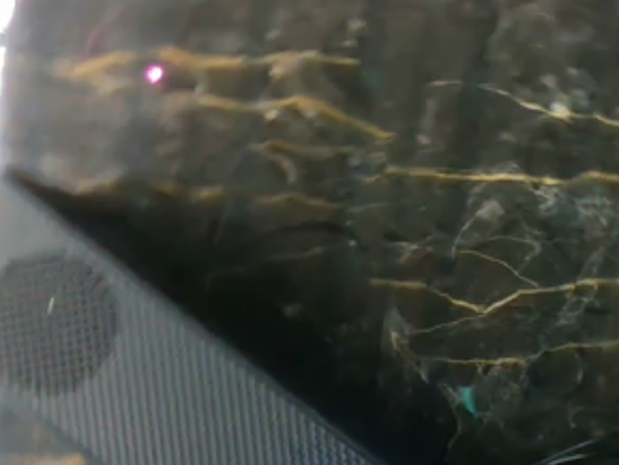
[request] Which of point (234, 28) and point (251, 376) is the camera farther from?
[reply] Point (234, 28).
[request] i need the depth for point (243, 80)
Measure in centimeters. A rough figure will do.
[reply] Approximately 35 cm.
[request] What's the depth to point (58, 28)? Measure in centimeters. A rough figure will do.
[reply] Approximately 36 cm.
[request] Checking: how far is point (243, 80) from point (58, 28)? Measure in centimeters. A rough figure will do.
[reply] Approximately 7 cm.
